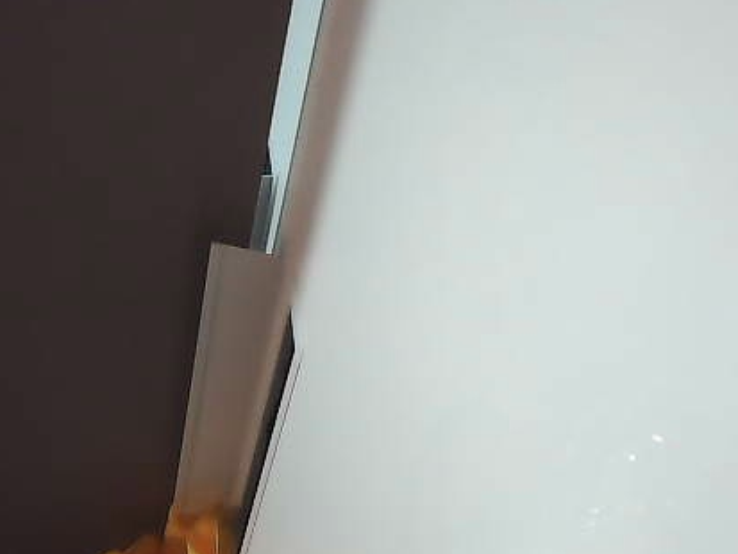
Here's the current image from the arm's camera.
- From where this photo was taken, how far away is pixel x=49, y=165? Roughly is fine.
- 57 cm
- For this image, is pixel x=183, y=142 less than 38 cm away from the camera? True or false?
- false
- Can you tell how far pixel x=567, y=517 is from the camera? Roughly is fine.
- 20 cm
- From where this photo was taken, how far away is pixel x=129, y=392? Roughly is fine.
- 74 cm
